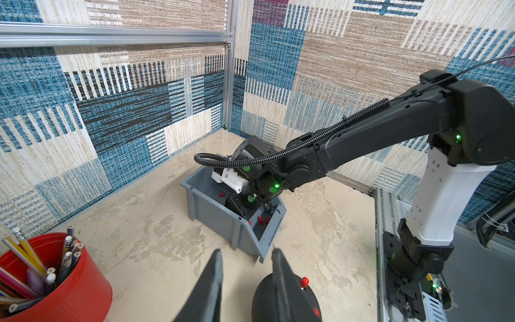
Query: Lateral shift needed to align the end effector with the grey bin at (x=208, y=210)? (Unit: cm) Leave out the unit. Positive means right.
Result: -10.0
Query: Quick check: fingertips to the grey bin at (x=208, y=210), along the approach axis, how far? (Unit: cm) Leave out the unit.
Result: 27.7
